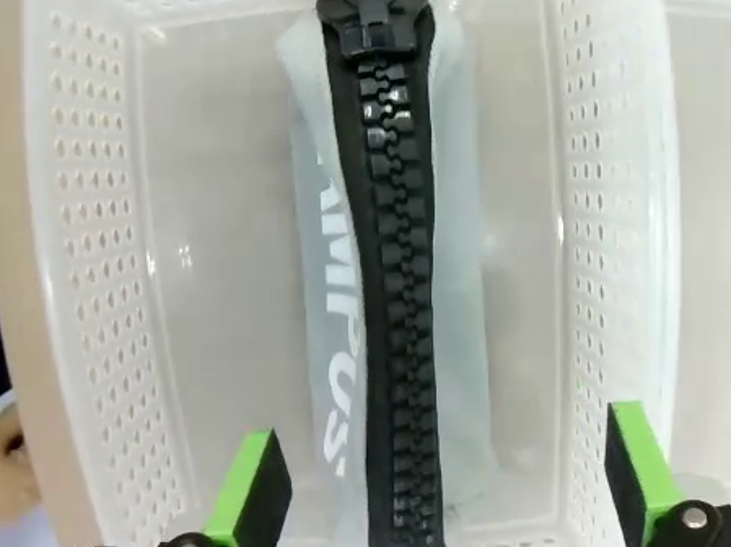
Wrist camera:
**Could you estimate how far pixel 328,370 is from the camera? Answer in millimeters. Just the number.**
263

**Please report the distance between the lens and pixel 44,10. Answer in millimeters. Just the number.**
171

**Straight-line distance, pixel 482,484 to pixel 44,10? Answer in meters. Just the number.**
0.276

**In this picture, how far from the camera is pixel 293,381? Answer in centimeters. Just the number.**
26.4

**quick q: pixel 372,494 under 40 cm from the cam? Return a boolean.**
True

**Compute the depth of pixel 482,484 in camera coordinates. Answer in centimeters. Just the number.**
27.1

